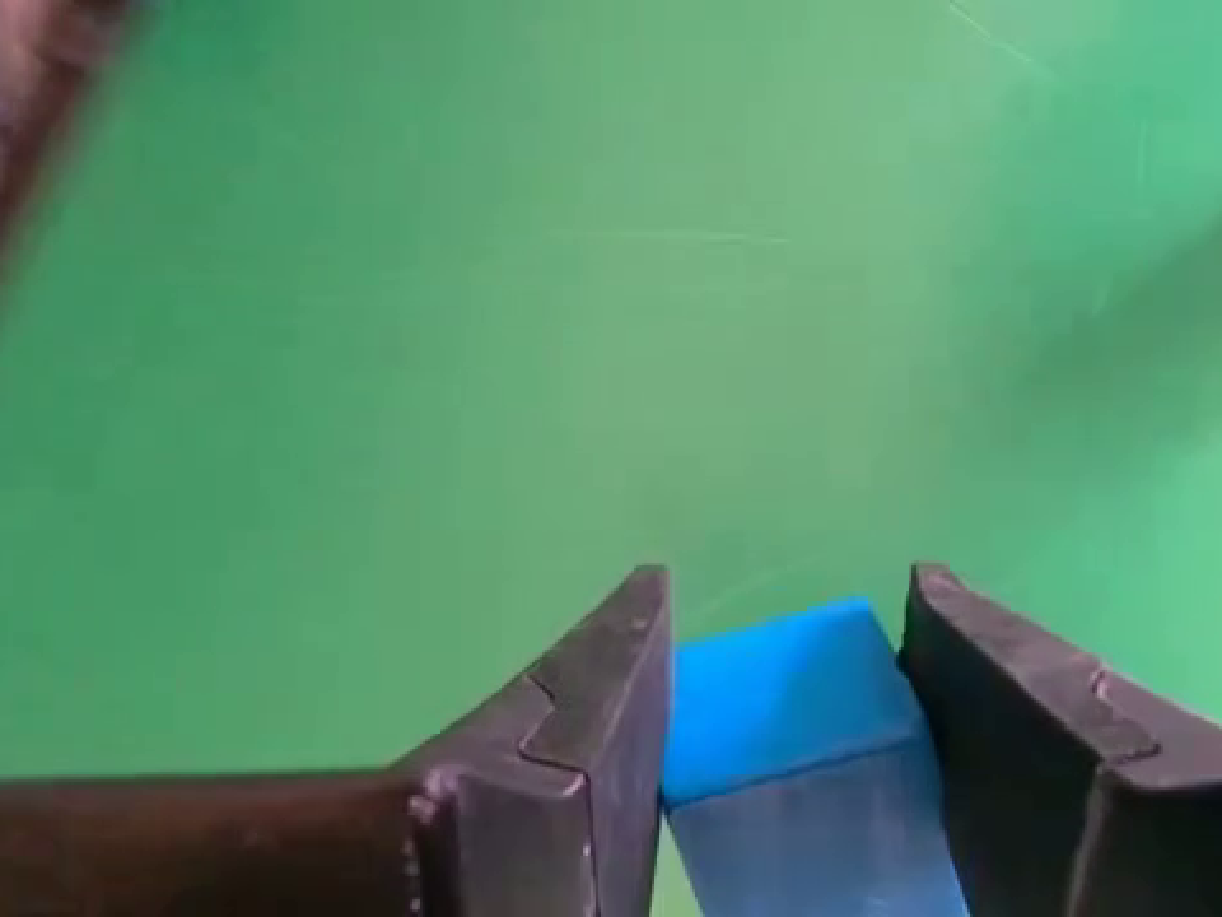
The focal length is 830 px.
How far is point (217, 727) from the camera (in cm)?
18.6
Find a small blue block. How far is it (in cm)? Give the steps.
Pixel: (787, 739)
Edge pixels: (666, 808), (932, 752)
Size in the image = √((932 − 666)² + (808 − 752)²) = 272 px
True size ≈ 2.9 cm
Distance from the camera = focal length × true size / size in the image = 830 × 2.9 / 272 = 8.8 cm
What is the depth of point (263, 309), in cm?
20.2
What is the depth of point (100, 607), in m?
0.193
